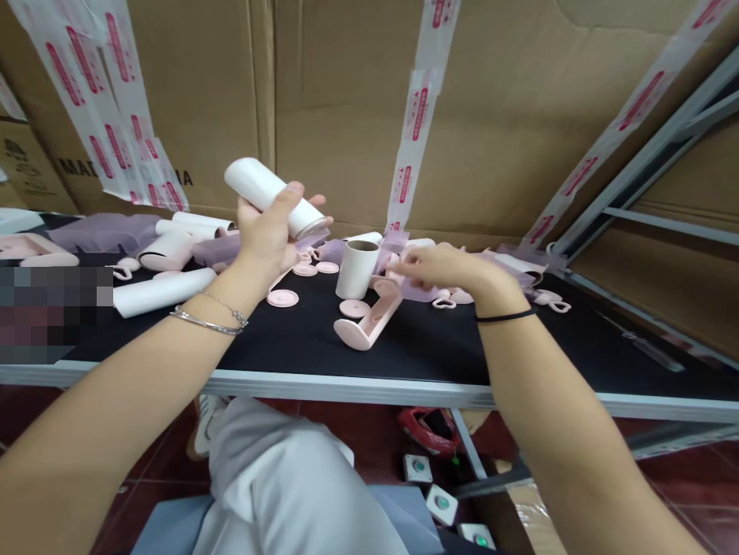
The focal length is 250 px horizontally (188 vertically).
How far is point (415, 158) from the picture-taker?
44.8cm

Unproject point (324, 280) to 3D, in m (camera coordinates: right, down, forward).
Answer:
(-0.070, 0.005, 0.373)

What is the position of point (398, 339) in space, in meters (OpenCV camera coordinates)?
(0.030, 0.094, 0.294)

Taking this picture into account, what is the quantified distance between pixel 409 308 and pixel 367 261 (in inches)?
4.21

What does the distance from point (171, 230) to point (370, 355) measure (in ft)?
1.326

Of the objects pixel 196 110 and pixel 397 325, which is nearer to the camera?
pixel 397 325

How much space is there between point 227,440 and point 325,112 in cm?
75.2

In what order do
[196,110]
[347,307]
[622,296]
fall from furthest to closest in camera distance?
[622,296] > [196,110] > [347,307]

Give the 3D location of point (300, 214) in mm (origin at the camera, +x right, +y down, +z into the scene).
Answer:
(-67, -80, 230)

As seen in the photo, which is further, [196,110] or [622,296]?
[622,296]

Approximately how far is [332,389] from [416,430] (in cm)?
82.0

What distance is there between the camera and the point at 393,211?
0.510 m

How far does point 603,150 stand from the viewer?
47.7 cm

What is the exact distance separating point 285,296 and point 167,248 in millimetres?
199

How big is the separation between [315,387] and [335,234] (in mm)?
404

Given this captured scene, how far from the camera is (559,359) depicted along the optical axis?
0.219 m

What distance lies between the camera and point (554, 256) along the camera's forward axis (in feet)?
1.964

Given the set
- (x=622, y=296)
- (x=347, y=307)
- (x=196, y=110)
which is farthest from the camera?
(x=622, y=296)

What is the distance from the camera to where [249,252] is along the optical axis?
204 millimetres

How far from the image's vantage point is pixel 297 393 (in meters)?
0.209

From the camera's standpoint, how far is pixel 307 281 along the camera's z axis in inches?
14.24

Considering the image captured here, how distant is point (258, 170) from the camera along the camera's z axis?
0.723 feet
